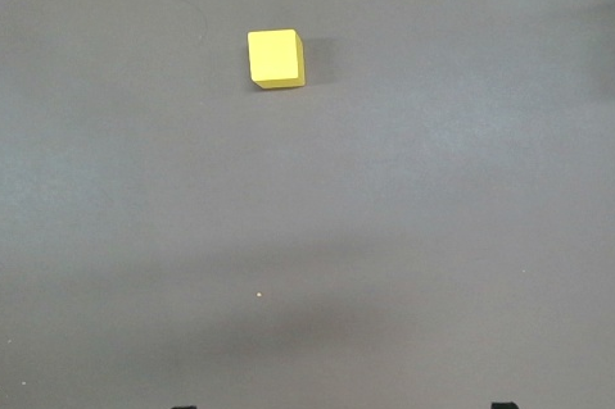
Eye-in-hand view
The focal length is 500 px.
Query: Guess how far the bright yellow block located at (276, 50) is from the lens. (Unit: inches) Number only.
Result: 20
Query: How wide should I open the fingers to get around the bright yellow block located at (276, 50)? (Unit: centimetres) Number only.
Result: 5
